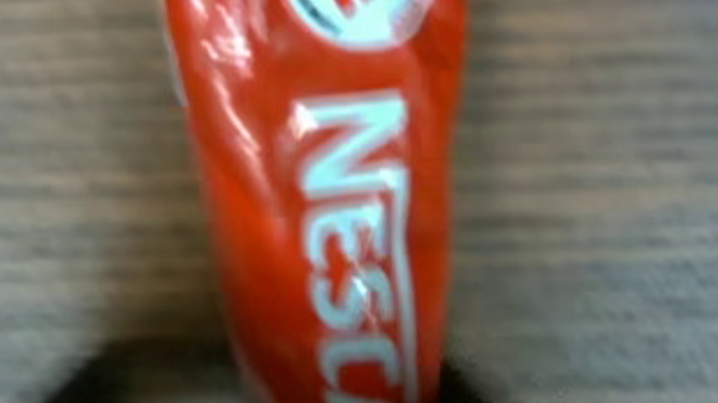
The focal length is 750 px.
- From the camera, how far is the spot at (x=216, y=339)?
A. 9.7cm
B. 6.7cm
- A
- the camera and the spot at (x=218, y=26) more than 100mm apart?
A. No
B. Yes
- A
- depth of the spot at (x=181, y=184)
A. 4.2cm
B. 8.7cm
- B
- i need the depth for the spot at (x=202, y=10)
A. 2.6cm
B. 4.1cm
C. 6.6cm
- C
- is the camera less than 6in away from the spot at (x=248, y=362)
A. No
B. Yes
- B
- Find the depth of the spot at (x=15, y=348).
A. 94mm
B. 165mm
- A
